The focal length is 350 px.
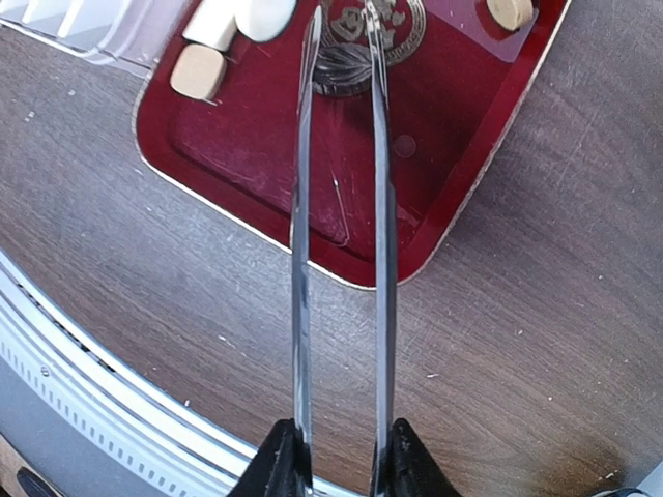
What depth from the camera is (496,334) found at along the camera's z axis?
0.596 ft

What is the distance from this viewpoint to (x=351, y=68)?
0.15m

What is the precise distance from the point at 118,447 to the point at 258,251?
0.795 feet

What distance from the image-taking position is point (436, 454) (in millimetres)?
205

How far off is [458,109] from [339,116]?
5.9 centimetres

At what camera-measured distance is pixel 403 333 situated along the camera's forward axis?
18.7 centimetres

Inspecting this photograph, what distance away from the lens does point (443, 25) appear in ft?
0.48

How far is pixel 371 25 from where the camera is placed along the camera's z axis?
0.485ft

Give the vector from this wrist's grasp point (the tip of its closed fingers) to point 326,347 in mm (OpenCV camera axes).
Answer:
(-7, 3, 101)

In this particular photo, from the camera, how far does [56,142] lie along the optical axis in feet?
0.60

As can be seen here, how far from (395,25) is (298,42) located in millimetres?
49

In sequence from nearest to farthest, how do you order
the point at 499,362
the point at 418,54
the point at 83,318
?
the point at 418,54
the point at 499,362
the point at 83,318

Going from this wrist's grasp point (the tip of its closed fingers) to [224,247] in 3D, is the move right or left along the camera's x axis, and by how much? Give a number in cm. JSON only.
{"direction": "left", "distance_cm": 6.3}

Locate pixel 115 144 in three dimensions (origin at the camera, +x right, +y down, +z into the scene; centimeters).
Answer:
(-13.5, -6.2, 17.9)

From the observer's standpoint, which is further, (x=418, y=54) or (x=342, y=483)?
(x=342, y=483)

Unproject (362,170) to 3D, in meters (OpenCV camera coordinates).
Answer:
(0.012, -0.037, 0.167)

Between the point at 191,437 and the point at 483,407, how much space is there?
8.26 inches

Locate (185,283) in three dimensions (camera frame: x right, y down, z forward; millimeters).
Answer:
(-89, 22, 194)

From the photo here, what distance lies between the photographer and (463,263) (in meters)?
0.17

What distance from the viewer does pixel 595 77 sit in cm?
14.2

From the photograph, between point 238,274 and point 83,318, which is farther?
point 83,318

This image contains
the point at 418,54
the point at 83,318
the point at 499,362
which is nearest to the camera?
the point at 418,54

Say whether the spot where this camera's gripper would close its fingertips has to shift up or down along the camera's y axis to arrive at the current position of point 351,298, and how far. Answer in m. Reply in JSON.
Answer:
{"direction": "up", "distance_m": 0.027}

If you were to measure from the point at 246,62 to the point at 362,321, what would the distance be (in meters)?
0.15

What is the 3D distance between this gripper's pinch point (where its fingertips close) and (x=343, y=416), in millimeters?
124

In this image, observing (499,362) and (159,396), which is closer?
(499,362)

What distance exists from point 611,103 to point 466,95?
92mm
